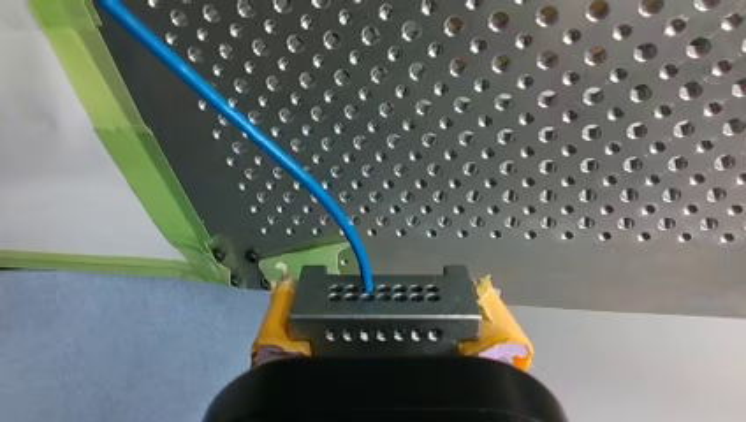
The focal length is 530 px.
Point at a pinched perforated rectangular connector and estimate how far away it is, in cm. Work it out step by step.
Location: (412, 319)
Endpoints: (291, 310), (479, 310)
Size in pixels = 479 - 291 = 188 px
Actual size ≈ 4.4 cm
Distance from the camera = focal length * actual size / size in pixels = 530 * 4.4 / 188 = 12.4 cm
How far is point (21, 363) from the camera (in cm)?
56.5
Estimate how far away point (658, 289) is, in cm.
32.3
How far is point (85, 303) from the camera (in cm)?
52.3
